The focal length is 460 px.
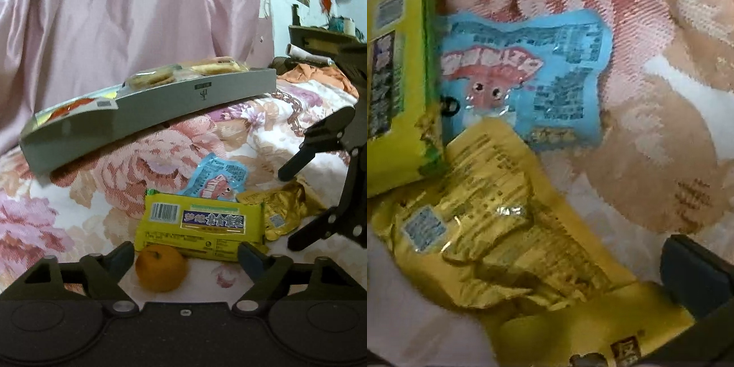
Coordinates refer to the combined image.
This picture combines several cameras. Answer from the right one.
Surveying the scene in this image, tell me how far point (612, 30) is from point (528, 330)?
11.6cm

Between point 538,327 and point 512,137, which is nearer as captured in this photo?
point 538,327

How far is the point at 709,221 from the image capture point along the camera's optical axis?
156 millimetres

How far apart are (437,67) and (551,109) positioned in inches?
2.04

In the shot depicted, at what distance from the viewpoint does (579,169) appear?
0.166 metres

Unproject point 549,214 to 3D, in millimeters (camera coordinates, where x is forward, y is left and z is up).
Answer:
(152, 0, -10)

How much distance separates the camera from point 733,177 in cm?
16.1

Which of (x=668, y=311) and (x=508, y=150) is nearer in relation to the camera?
(x=668, y=311)

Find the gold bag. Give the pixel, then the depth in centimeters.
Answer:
(509, 234), 15.0 centimeters

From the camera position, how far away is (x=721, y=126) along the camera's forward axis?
0.165 meters

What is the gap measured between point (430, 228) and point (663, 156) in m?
0.087

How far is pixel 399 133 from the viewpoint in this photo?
15.4cm

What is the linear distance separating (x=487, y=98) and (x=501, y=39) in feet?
0.106

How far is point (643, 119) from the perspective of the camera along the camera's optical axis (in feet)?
0.558

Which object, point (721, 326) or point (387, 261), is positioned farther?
point (387, 261)

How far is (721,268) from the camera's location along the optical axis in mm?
101

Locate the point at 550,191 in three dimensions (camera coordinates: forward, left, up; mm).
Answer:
(156, 0, -3)

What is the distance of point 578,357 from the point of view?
0.129 m
